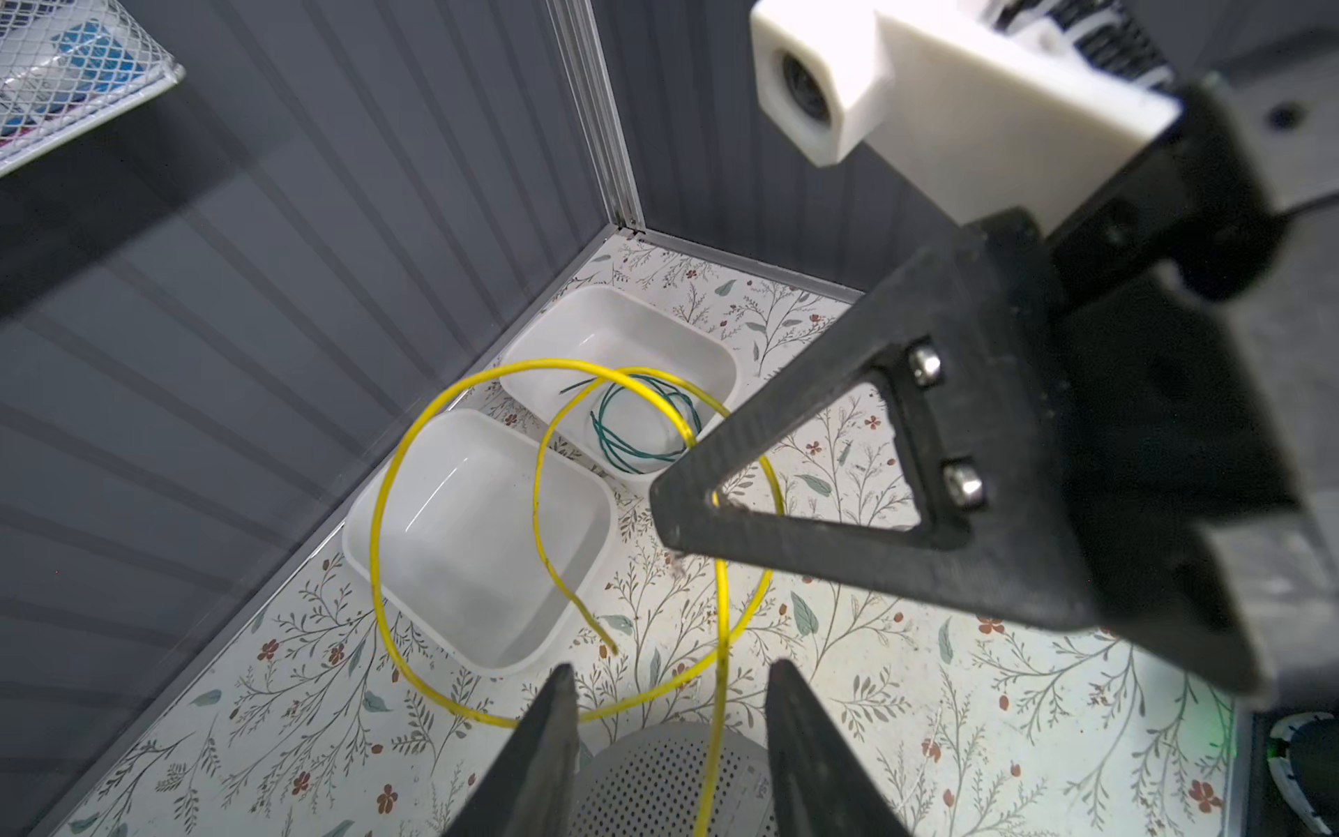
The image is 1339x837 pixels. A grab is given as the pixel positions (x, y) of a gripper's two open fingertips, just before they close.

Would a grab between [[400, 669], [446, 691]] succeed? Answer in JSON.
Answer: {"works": true}

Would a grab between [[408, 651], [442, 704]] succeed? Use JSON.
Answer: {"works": true}

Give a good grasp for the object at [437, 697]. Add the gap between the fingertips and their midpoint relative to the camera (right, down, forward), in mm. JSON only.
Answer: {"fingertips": [[418, 663], [485, 742]], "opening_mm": 89, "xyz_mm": [-174, 208, 371]}

